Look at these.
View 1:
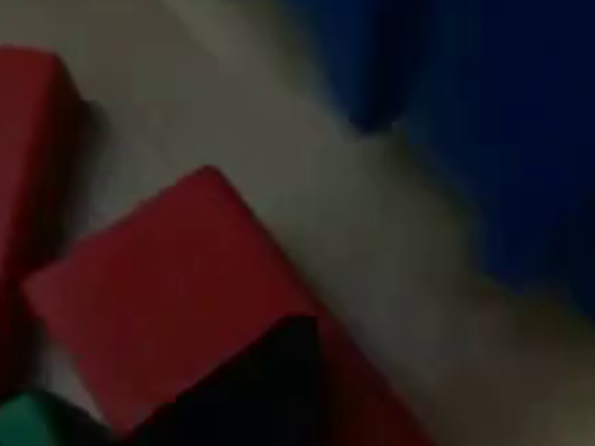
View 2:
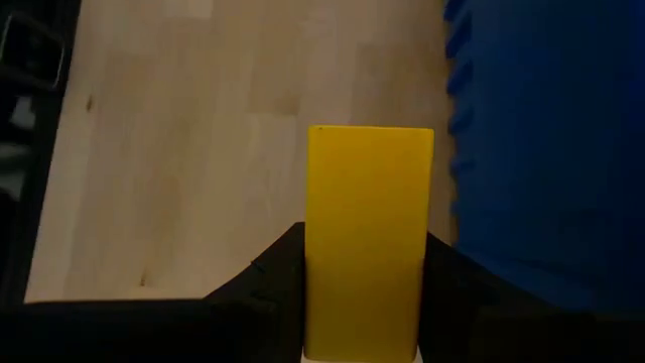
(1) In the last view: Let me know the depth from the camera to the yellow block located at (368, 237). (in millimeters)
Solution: 82 mm
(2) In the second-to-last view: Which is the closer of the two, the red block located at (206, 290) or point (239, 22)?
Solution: the red block located at (206, 290)
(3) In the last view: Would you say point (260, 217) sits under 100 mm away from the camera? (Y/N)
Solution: N
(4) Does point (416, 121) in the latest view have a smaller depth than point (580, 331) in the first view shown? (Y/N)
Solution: N
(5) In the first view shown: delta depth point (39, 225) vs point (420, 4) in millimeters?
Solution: 45 mm
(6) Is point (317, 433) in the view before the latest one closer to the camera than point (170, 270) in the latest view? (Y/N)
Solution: Y
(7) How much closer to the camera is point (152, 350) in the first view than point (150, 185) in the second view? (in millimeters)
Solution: 153 mm
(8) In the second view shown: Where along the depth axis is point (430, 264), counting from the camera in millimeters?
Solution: 79 mm
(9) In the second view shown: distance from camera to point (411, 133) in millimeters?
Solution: 80 mm
